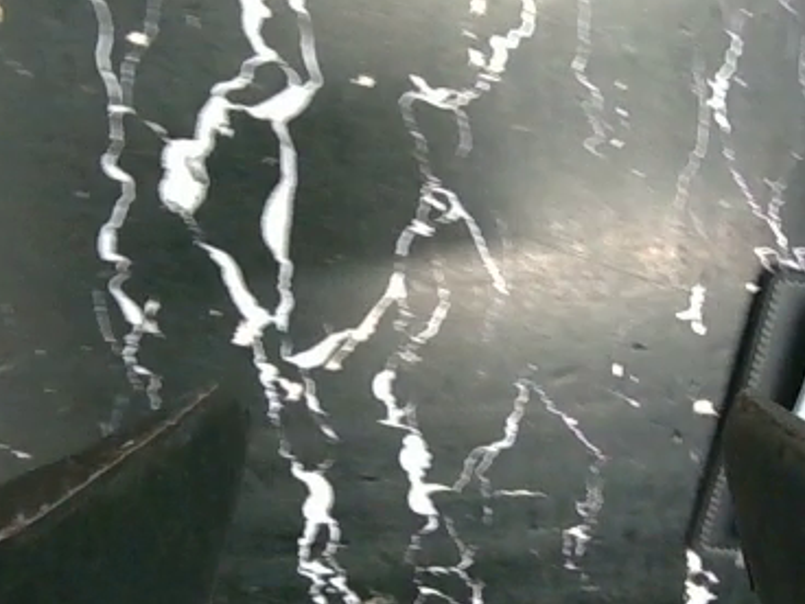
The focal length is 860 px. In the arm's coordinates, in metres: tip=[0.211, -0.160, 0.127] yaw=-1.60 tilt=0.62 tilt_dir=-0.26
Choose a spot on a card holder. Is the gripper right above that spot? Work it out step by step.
Card holder: pixel (792, 309)
Going straight down, the gripper lands at: (426, 256)
Offset right in the image ~ 0.119 m
Offset up in the image ~ -0.021 m
Image right, in the arm's axes = (cos(yaw), sin(yaw)) = (cos(-1.60), sin(-1.60)) = (-0.029, -1.000)
Image up, in the arm's axes = (-sin(yaw), cos(yaw)) = (1.000, -0.029)
Move = offset right * image right + offset up * image up = 0.119 * (-0.029, -1.000) + (-0.021) * (1.000, -0.029) = (-0.024, -0.118) m
Goal = tip + move = (0.211, -0.160) + (-0.024, -0.118) = (0.187, -0.278) m
Length of the move = sqrt((-0.024)**2 + (-0.118)**2) = 0.120 m
Lined up (within 0.02 m)? 0.120 >= 0.02, so no
